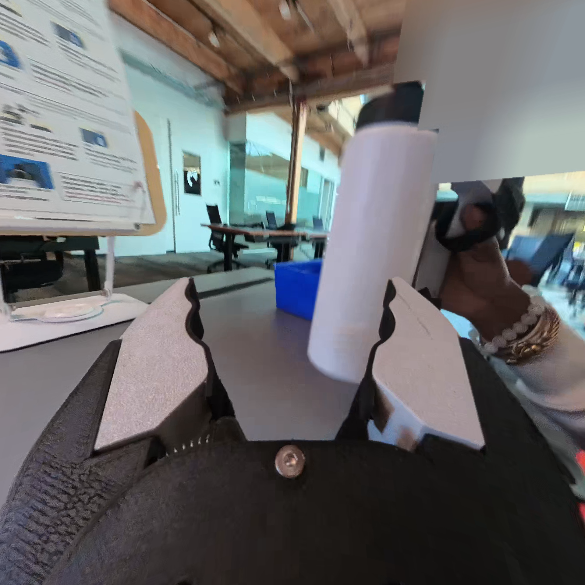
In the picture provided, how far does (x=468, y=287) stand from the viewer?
0.786 ft

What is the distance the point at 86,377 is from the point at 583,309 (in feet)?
16.753

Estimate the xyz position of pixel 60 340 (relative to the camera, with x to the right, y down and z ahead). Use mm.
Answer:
(-333, 69, 352)

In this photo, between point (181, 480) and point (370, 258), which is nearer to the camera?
point (181, 480)

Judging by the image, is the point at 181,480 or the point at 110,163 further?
the point at 110,163

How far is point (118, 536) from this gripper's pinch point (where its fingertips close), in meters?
0.118

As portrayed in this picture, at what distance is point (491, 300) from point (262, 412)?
0.253 meters

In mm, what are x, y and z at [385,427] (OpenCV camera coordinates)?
(27, 39, 71)

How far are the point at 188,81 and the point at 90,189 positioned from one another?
560.1cm

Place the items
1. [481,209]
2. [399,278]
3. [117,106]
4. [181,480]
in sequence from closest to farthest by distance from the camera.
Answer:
[181,480]
[399,278]
[481,209]
[117,106]

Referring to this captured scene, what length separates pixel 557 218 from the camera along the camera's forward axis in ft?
15.687

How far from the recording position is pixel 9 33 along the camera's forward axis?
0.328 m

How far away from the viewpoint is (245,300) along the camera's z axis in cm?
60.7

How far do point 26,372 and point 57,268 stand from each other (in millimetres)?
1769

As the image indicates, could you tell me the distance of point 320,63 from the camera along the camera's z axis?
4.052 metres

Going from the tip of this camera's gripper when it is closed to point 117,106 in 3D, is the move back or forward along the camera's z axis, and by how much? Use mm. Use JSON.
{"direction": "forward", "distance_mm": 290}

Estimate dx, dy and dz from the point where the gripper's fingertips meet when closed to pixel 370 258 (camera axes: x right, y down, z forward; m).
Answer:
(0.056, -0.015, 0.030)

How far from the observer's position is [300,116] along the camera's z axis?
4489mm

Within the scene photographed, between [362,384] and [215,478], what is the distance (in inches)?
1.91

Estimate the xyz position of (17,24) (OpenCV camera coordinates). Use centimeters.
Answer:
(-37.5, -36.6, 33.5)

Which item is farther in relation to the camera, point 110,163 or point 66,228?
point 110,163

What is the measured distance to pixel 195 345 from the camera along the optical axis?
0.267 ft

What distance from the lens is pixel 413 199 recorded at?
162 mm

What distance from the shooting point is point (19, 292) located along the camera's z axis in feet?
7.511

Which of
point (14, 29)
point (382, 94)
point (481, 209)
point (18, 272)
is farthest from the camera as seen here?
point (18, 272)

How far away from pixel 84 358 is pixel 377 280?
37.1 centimetres

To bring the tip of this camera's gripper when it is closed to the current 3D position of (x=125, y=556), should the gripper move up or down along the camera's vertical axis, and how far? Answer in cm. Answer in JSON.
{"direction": "down", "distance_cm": 5.1}
